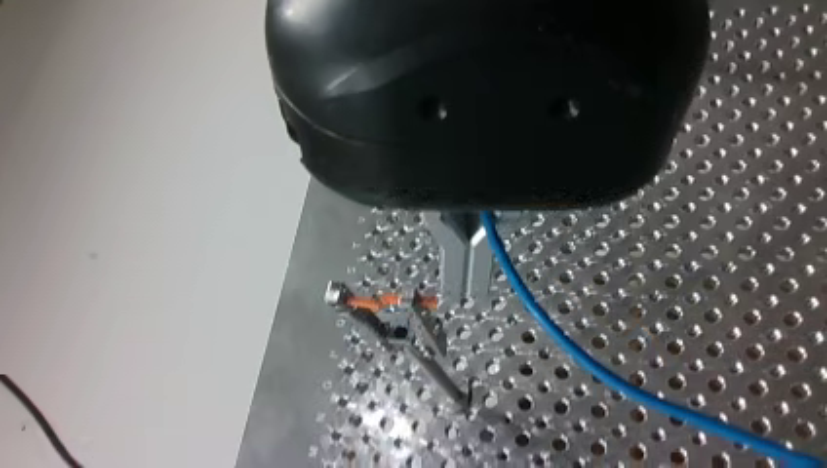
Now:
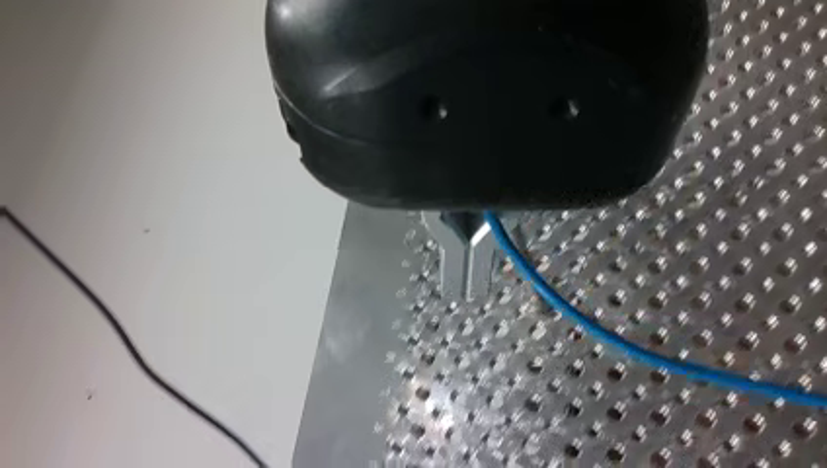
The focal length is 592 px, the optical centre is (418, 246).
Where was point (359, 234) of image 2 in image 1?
[291, 323]
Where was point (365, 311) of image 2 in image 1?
[292, 402]
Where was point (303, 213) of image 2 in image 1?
[237, 296]
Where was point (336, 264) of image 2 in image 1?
[267, 352]
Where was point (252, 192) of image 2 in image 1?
[189, 270]
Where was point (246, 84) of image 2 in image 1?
[188, 156]
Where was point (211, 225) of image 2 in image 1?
[146, 302]
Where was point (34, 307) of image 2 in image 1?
out of view
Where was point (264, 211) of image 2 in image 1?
[199, 291]
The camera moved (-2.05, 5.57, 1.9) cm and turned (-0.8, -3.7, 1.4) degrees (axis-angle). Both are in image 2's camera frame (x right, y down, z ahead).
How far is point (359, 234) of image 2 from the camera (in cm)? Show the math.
In image 1: (291, 323)
Lens distortion: small
With the camera's turn undone = (291, 323) rotated by (0.8, 3.7, -1.4) degrees = (332, 316)
Shift in y = 316 - 234 = 82 px
Pixels from centre = 316 - 246 = 70 px
Depth = (focal length · move down - pixels from centre · move ahead) / shift = (592 · 5.57 - 70 · 1.9) / 82 = (3297.44 - 133) / 82 = 3164.44 / 82 = 38.6 cm
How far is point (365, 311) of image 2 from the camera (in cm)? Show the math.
In image 1: (292, 402)
Lens distortion: small
With the camera's turn undone = (292, 402) rotated by (0.8, 3.7, -1.4) degrees = (336, 394)
Shift in y = 394 - 311 = 83 px
Pixels from centre = 394 - 246 = 148 px
Depth = (focal length · move down - pixels from centre · move ahead) / shift = (592 · 5.57 - 148 · 1.9) / 83 = (3297.44 - 281.2) / 83 = 3016.24 / 83 = 36.3 cm
